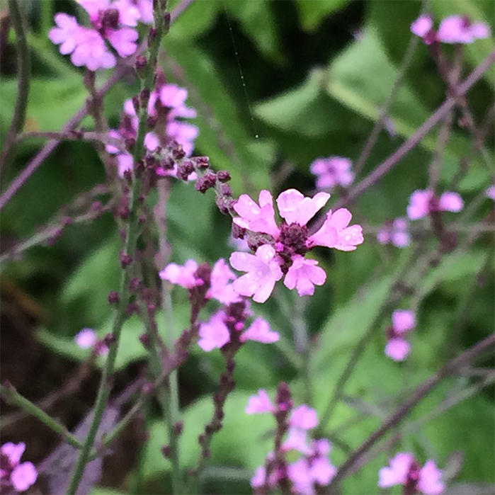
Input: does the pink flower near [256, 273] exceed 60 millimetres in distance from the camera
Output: yep
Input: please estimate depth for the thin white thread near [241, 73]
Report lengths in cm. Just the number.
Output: 20.2
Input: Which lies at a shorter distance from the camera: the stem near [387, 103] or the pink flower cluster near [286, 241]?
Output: pink flower cluster
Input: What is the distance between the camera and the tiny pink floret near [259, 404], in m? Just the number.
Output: 0.202
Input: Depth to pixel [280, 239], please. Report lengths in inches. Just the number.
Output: 5.4
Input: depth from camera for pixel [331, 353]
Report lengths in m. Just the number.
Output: 0.344
